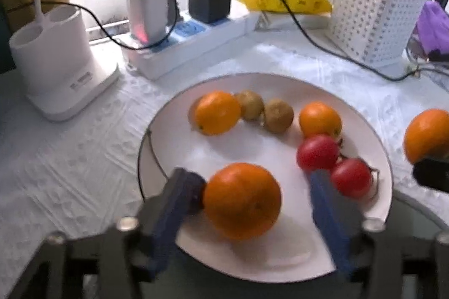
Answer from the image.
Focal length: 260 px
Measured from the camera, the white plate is 18.7 cm away.
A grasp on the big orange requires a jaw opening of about 4.2 cm.
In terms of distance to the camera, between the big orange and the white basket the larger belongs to the white basket.
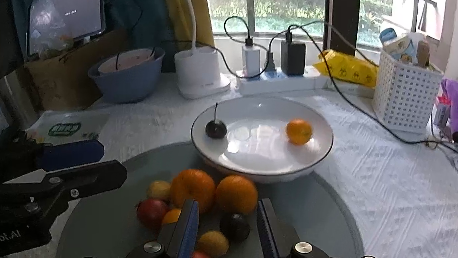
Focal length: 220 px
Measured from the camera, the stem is 32.4 cm away.
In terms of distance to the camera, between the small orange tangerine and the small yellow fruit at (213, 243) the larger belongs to the small orange tangerine.
